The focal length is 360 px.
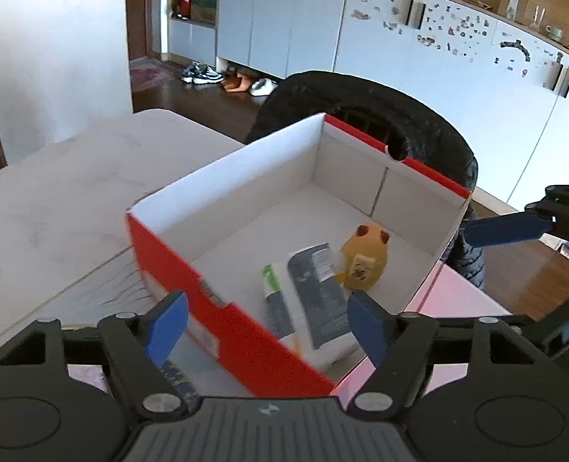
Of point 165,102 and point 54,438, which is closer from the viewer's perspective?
point 54,438

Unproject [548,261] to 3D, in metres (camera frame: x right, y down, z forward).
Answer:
(1.422, 0.183, 1.564)

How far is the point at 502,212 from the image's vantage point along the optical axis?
1.759 metres

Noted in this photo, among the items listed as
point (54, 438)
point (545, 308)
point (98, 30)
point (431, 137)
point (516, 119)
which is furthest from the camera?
point (516, 119)

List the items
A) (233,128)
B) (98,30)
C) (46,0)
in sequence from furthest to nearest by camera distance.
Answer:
(233,128) → (98,30) → (46,0)

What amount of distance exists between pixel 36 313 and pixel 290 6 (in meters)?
2.130

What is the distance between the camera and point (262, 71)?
2.272 metres

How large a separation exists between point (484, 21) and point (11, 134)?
6.570 ft

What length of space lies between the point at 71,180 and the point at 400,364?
1.660 feet

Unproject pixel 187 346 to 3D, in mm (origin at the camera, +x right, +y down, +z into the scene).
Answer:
(-87, 106, 309)

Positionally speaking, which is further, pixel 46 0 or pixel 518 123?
pixel 518 123

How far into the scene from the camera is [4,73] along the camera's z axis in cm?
78.2

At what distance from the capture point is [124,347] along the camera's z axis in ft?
0.256

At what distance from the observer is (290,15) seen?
1.894 m

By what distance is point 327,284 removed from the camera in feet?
0.974

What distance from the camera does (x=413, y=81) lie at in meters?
1.703

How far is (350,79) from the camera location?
73.4 centimetres

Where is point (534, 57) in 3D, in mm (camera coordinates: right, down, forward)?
(1178, -782, 1243)

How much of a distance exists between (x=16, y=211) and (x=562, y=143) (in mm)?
2025

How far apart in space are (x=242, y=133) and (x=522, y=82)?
154.2 centimetres

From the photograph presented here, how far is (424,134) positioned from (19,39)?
115.0 cm

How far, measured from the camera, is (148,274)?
304mm

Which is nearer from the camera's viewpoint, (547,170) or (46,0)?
(46,0)
